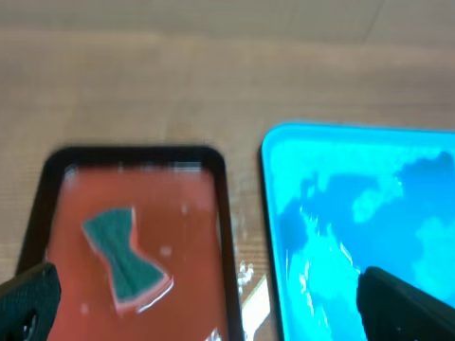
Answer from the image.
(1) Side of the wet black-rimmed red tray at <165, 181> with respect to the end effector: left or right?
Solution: Left
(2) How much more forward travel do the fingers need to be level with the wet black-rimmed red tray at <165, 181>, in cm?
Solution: About 24.3 cm
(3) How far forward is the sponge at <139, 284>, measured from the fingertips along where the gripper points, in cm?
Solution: About 12.4 cm
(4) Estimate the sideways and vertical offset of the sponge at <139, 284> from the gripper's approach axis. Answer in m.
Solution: Left by 0.060 m, down by 0.132 m
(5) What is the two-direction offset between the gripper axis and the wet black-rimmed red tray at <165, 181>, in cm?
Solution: Left by 5.1 cm, down by 9.5 cm
